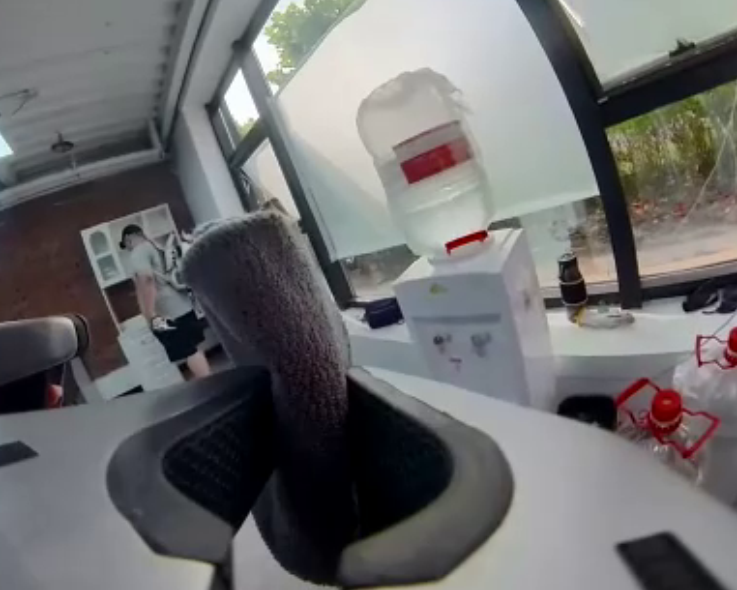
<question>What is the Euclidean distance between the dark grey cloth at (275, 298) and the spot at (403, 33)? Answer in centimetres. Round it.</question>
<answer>145 centimetres</answer>
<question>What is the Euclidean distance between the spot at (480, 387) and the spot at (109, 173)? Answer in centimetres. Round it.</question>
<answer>391 centimetres</answer>
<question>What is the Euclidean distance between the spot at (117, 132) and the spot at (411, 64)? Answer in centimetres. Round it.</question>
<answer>334 centimetres</answer>
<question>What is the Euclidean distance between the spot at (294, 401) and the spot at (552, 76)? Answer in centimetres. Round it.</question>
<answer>122 centimetres</answer>
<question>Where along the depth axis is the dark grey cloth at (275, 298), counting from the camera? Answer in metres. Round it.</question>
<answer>0.09 metres</answer>
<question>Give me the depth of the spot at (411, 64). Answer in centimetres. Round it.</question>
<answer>105 centimetres</answer>
